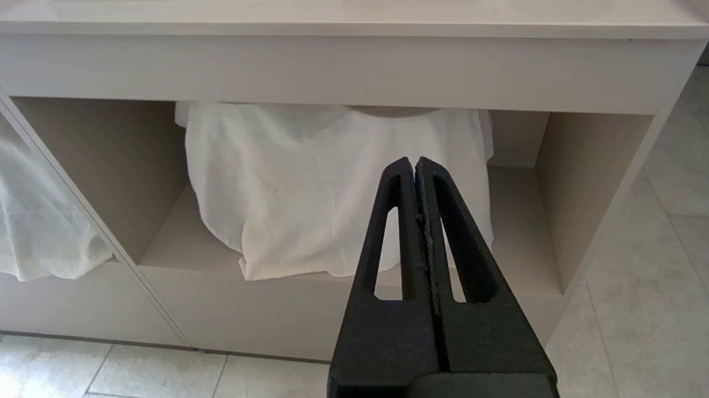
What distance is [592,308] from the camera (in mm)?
1174

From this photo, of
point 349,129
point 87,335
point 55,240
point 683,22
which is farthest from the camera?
point 87,335

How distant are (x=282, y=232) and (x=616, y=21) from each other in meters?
0.606

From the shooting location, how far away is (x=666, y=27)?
376 millimetres

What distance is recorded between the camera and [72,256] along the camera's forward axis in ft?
2.894

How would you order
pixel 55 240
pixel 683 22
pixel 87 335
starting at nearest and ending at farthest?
pixel 683 22 < pixel 55 240 < pixel 87 335

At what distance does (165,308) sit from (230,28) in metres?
0.739

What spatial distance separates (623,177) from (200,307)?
84.5 centimetres

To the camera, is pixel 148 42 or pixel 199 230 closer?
pixel 148 42

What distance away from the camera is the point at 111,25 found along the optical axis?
0.466 m

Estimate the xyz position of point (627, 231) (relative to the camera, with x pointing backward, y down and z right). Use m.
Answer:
(-1.322, 0.106, 0.887)

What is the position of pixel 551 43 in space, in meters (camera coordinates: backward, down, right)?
(-0.406, -0.154, 0.196)

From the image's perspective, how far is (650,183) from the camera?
56.82 inches

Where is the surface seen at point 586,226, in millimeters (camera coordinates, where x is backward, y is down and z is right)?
(-646, 43, 367)

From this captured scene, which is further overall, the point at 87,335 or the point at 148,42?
the point at 87,335

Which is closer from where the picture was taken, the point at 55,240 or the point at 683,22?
the point at 683,22

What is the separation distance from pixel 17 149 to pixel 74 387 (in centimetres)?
65.0

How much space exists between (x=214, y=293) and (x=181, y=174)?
28.6 centimetres

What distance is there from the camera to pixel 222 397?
106.9 cm

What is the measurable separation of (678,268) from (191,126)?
1.398 metres

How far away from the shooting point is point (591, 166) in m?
0.629

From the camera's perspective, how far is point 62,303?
1.028 metres

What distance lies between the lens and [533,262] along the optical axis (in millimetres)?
787
